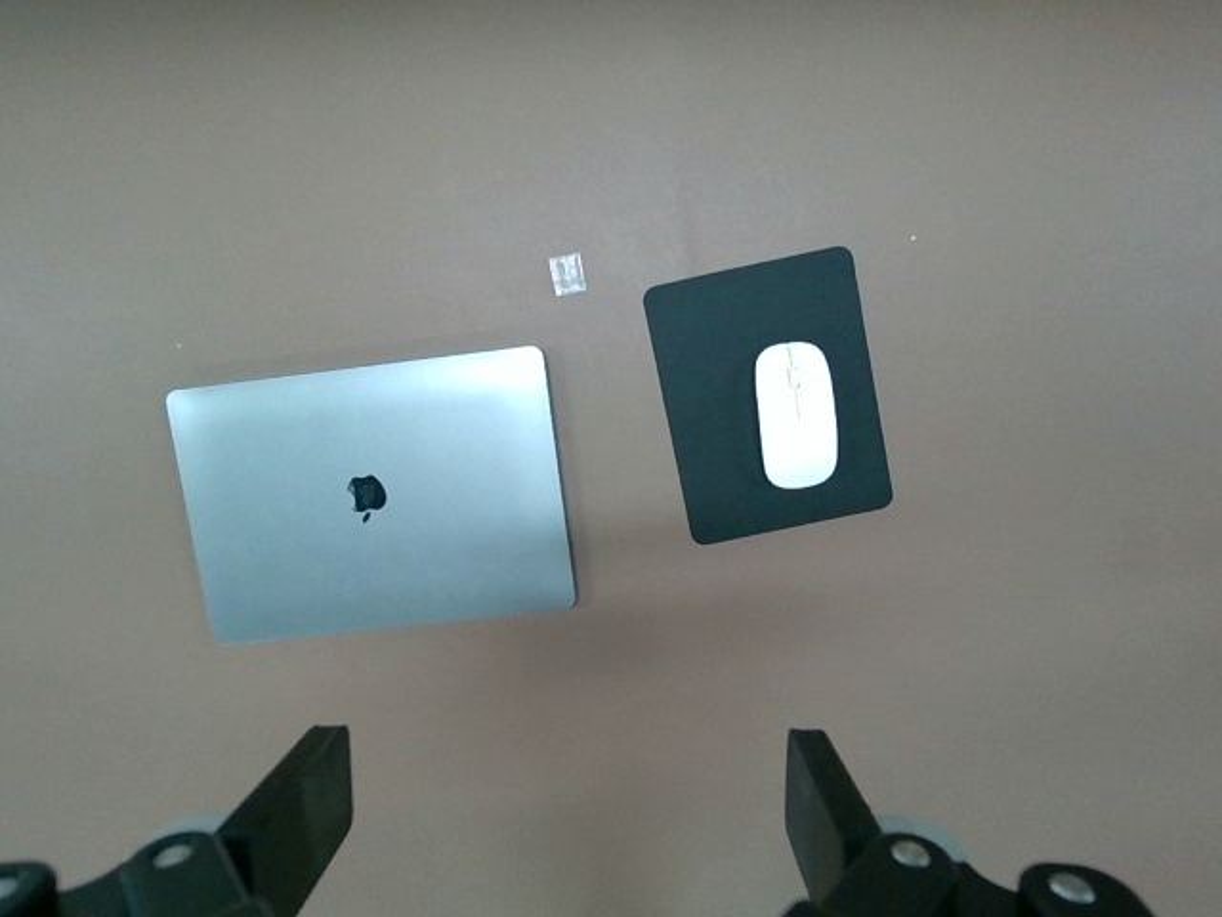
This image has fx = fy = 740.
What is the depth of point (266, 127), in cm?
56.2
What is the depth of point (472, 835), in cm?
63.4
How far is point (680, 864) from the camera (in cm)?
63.3
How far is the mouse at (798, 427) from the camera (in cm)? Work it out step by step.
Real span ≈ 11.3 cm
Edge pixels: (790, 343), (804, 487)
Span in pixels = sqrt((804 - 790)^2 + (487 - 343)^2) = 145 px
Distance from the camera = focal length * real span / span in pixels = 740 * 11.3 / 145 = 57.7 cm
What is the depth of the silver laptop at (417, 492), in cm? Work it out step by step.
Real span ≈ 30.1 cm
Edge pixels: (189, 521), (558, 475)
Span in pixels = sqrt((558 - 189)^2 + (521 - 475)^2) = 372 px
Distance from the camera = focal length * real span / span in pixels = 740 * 30.1 / 372 = 59.9 cm
